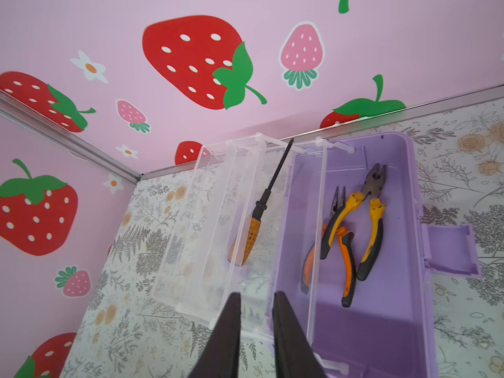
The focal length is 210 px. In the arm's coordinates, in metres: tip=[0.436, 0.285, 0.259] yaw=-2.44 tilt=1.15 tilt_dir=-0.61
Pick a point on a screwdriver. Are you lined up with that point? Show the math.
Screwdriver: pixel (261, 203)
Where the gripper would land if lowered vertically: (348, 328)
Offset right in the picture ≈ -0.068 m
Offset up in the picture ≈ 0.138 m
Picture right, in the arm's axes = (cos(yaw), sin(yaw)) = (cos(-2.44), sin(-2.44)) = (-0.764, -0.645)
Picture up, in the arm's axes = (-sin(yaw), cos(yaw)) = (0.645, -0.764)
Move = offset right · picture right + offset up · picture up = -0.068 · (-0.764, -0.645) + 0.138 · (0.645, -0.764) = (0.141, -0.062) m
New position = tip + move = (0.436, 0.285) + (0.141, -0.062) = (0.577, 0.223) m
Length of the move = √(0.141² + (-0.062)²) = 0.154 m
Lined up (within 0.02 m)? 0.154 ≥ 0.02, so no
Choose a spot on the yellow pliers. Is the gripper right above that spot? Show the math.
Yellow pliers: pixel (376, 176)
Where the gripper would land if lowered vertically: (348, 328)
Offset right in the picture ≈ 0.089 m
Offset up in the picture ≈ 0.183 m
Picture right, in the arm's axes = (cos(yaw), sin(yaw)) = (cos(-2.44), sin(-2.44)) = (-0.764, -0.645)
Picture up, in the arm's axes = (-sin(yaw), cos(yaw)) = (0.645, -0.764)
Move = offset right · picture right + offset up · picture up = 0.089 · (-0.764, -0.645) + 0.183 · (0.645, -0.764) = (0.050, -0.197) m
New position = tip + move = (0.436, 0.285) + (0.050, -0.197) = (0.486, 0.088) m
Length of the move = √(0.050² + (-0.197)²) = 0.203 m
Lined up (within 0.02 m)? 0.203 ≥ 0.02, so no
